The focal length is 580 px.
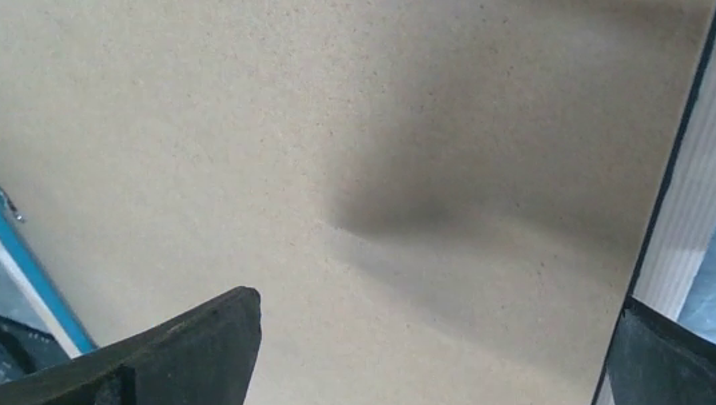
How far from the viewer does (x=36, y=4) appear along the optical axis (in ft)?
0.699

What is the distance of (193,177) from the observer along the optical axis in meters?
0.226

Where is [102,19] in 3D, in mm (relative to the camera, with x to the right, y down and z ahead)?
(-79, -57, 199)

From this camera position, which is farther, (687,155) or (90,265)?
(90,265)

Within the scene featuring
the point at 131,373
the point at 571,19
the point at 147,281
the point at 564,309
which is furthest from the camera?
the point at 147,281

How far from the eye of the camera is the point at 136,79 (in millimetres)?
208

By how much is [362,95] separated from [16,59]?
15.3cm

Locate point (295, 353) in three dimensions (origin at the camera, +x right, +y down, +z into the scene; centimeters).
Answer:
(-2.8, 7.0, 27.1)

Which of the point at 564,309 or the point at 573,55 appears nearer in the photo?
the point at 573,55

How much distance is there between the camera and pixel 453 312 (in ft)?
0.633

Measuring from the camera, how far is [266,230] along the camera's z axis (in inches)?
8.75

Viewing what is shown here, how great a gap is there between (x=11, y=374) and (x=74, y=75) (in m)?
0.397

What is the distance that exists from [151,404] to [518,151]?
0.316 feet

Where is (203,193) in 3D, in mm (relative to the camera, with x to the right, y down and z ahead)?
(-56, -3, 229)

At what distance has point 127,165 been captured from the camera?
0.245m

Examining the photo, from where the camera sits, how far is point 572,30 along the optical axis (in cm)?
11.8

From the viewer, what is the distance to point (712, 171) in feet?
0.395

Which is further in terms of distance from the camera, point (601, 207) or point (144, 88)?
point (144, 88)

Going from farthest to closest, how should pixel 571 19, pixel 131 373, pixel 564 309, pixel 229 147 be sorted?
pixel 229 147
pixel 564 309
pixel 571 19
pixel 131 373

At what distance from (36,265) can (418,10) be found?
313 mm

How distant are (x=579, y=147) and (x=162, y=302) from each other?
0.799ft

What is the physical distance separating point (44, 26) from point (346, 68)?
0.122 meters

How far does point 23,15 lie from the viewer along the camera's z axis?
220 millimetres
